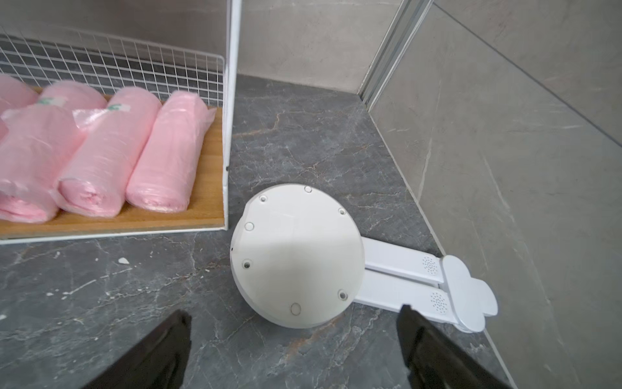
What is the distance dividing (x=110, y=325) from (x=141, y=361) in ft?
0.533

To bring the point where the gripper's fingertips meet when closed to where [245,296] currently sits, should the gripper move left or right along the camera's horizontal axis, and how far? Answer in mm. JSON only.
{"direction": "left", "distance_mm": 45}

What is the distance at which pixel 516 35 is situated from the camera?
0.285 metres

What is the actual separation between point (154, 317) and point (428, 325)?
8.22 inches

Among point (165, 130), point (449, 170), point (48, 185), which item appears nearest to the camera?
point (48, 185)

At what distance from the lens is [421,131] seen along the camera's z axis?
0.422 metres

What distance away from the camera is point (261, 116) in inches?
14.70

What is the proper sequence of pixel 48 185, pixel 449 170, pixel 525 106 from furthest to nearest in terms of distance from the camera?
pixel 449 170, pixel 525 106, pixel 48 185

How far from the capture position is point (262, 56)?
42.7cm

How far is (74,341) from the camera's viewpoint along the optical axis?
0.166 m

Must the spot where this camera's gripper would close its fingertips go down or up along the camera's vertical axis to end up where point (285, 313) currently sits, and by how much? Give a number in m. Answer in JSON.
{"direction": "down", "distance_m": 0.035}

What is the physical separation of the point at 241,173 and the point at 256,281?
6.12 inches

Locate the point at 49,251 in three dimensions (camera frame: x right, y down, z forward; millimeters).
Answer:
(-221, 47, 192)

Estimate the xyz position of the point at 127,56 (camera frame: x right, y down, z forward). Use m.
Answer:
(-0.294, -0.221, 0.373)

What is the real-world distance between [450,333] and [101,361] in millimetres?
333

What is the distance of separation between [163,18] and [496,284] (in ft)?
2.067

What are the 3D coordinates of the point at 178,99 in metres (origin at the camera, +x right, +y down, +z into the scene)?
(-0.140, -0.103, 0.253)

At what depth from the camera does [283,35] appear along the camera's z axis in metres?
0.407

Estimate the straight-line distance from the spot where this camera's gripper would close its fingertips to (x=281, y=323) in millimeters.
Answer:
87

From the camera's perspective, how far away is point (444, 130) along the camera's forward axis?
0.379 metres

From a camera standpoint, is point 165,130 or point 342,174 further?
point 342,174

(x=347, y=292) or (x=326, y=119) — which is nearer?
(x=347, y=292)

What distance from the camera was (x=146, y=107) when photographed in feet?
0.797

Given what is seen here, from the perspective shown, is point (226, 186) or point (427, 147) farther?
point (427, 147)

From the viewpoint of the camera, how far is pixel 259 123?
1.184ft

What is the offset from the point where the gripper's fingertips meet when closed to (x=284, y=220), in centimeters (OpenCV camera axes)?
(-1.5, -2.8, 11.5)
